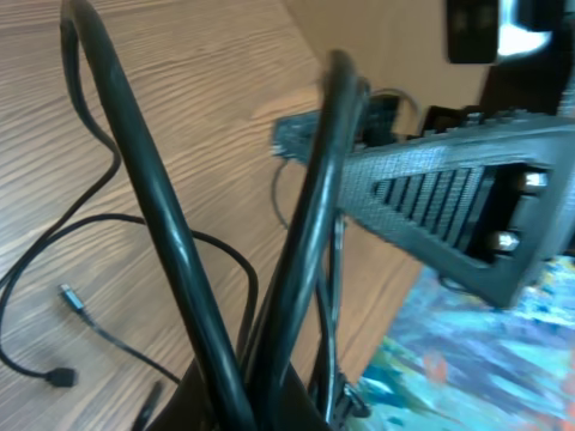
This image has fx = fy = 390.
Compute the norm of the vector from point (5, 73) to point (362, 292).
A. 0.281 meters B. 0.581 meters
B. 0.581 meters
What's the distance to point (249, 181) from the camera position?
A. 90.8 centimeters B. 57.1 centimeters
B. 57.1 centimeters
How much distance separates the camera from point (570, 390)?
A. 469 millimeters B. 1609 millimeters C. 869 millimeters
C. 869 millimeters
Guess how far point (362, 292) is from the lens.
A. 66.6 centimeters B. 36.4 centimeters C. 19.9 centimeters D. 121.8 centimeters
A. 66.6 centimeters
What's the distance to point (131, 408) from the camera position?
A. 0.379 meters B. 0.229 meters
A. 0.379 meters
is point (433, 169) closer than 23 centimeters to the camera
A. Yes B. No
A. Yes
